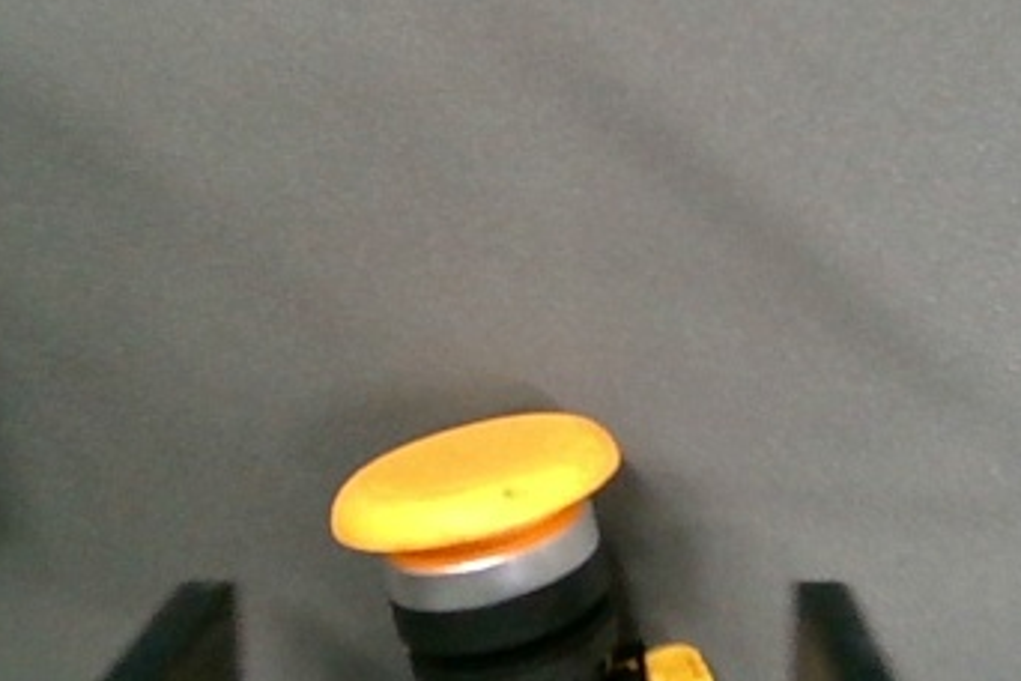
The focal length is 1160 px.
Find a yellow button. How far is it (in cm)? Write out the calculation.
Position in the image: (494, 479)
Edge pixels: (332, 513), (618, 453)
Size in the image = sqrt((618 - 332)^2 + (513 - 453)^2) = 292 px
True size: about 3.8 cm
Distance = focal length * true size / size in the image = 1160 * 3.8 / 292 = 15.1 cm
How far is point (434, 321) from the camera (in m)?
0.173
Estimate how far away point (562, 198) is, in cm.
17.2
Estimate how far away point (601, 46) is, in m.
0.171
